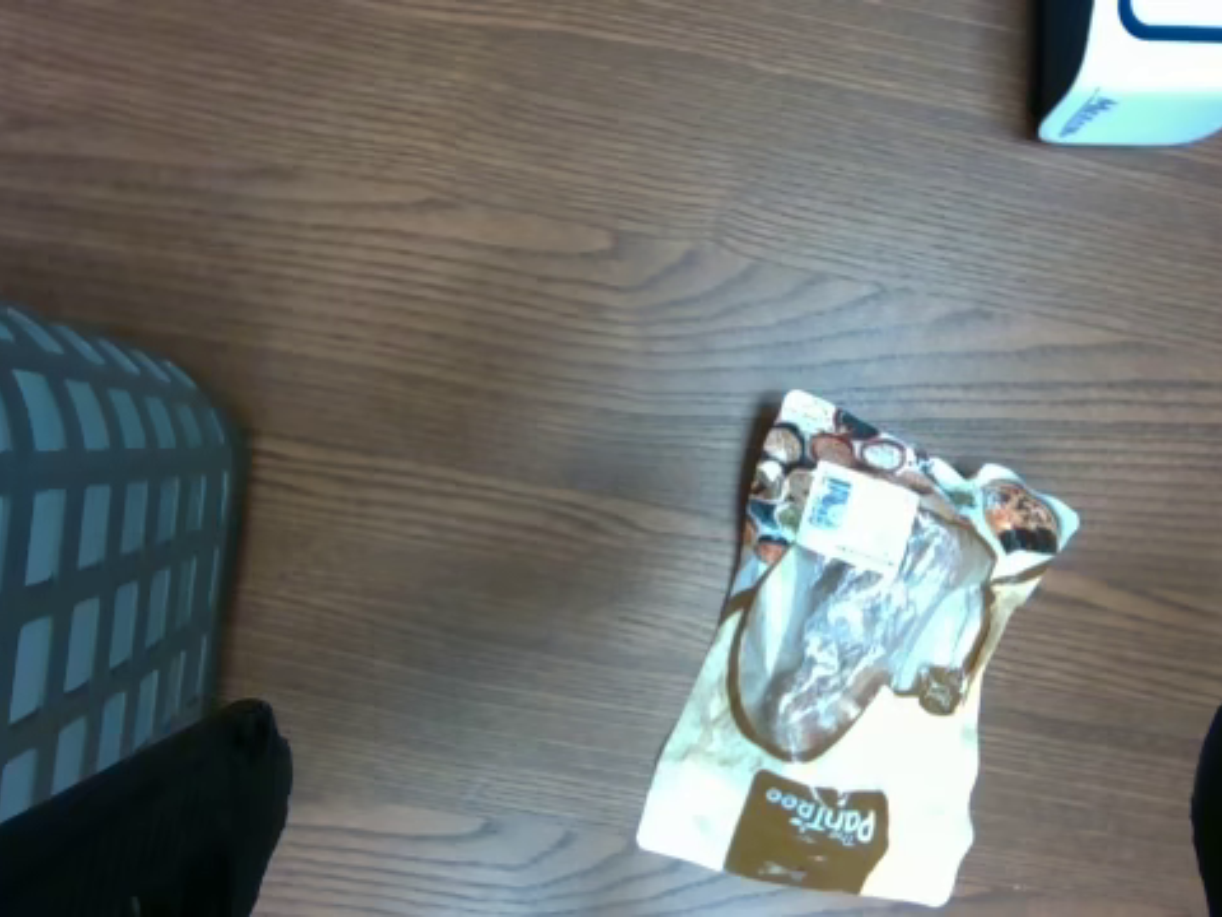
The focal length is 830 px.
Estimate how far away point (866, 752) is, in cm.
38.3
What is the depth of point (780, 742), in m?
0.378
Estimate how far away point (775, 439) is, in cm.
37.1
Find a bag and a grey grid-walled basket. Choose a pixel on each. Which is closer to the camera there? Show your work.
Bag: at (815, 773), depth ≈ 37.5 cm
Grey grid-walled basket: at (64, 449), depth ≈ 22.2 cm
Comparison: 22.2 < 37.5
Answer: grey grid-walled basket
